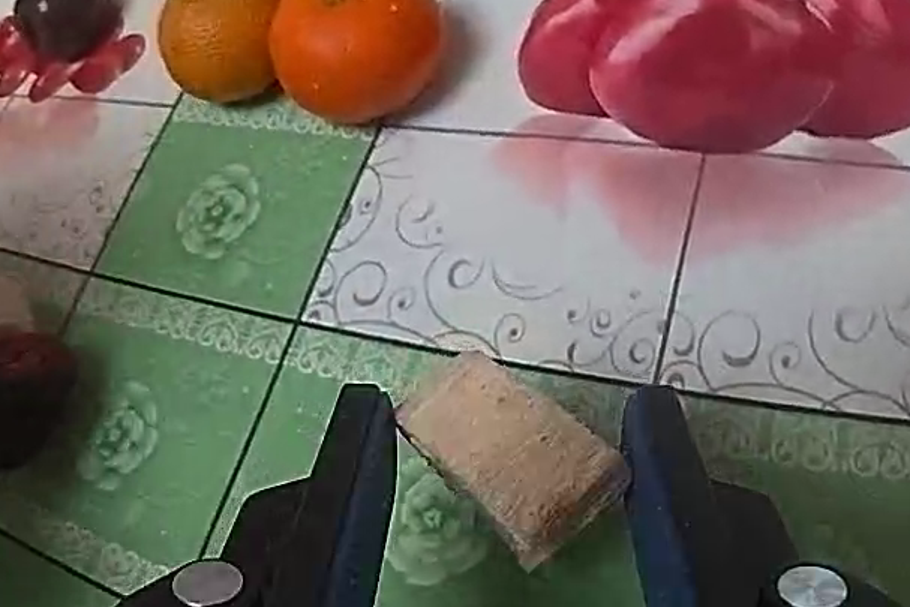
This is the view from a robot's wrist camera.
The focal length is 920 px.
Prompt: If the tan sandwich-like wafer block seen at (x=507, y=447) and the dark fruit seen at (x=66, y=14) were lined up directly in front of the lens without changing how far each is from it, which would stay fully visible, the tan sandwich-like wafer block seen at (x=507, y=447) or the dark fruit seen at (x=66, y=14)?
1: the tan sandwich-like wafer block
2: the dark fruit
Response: 1

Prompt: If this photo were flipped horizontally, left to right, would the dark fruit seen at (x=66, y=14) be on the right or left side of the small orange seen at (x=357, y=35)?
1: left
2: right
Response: 2

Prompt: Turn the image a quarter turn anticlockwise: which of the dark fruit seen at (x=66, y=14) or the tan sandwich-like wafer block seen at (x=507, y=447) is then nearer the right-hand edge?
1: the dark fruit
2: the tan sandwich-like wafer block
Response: 2

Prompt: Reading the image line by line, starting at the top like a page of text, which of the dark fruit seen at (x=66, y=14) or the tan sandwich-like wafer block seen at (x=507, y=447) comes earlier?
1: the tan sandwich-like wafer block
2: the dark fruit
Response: 2

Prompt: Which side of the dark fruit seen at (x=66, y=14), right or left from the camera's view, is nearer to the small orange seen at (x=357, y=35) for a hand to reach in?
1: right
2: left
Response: 1

